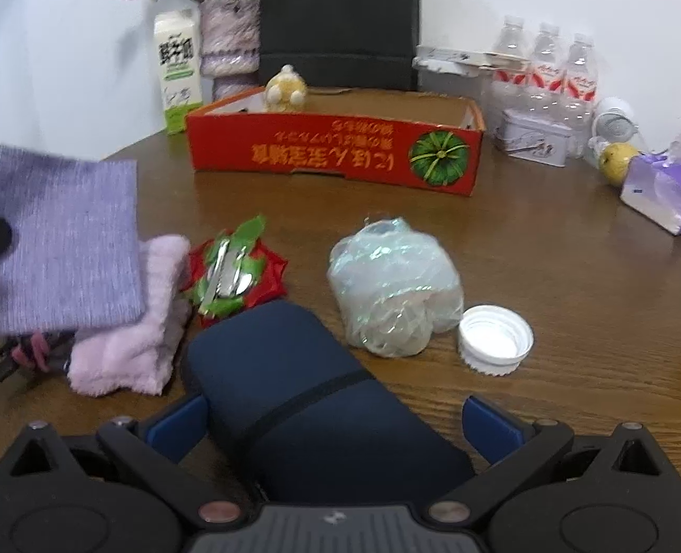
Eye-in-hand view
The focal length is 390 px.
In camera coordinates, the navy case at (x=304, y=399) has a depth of 14.1 cm.
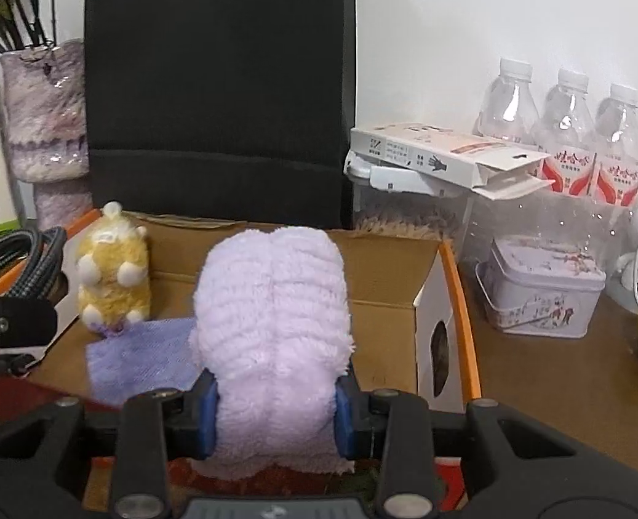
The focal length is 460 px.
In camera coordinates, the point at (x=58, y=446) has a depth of 6.5 cm.
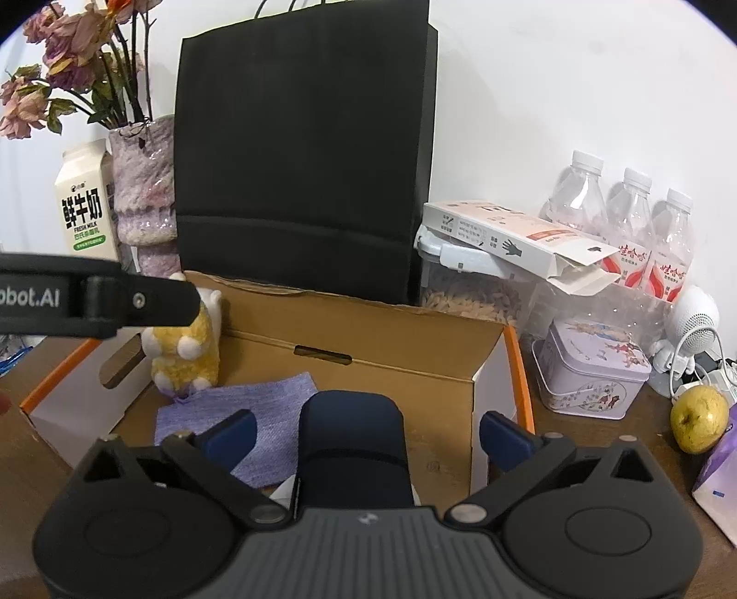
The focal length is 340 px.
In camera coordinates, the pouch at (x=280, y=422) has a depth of 25.0 cm.
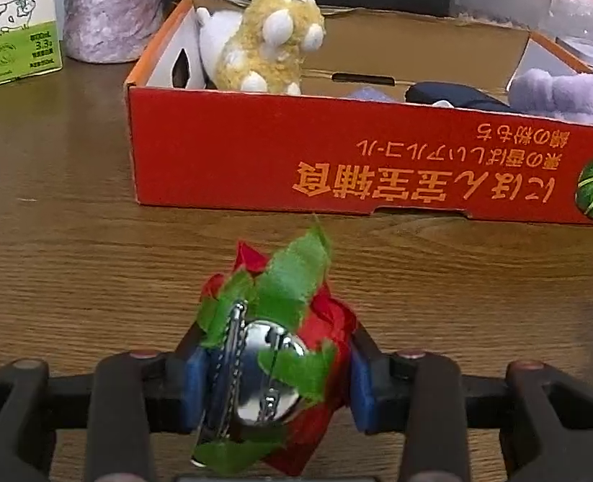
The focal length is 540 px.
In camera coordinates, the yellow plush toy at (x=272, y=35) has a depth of 33.7 cm.
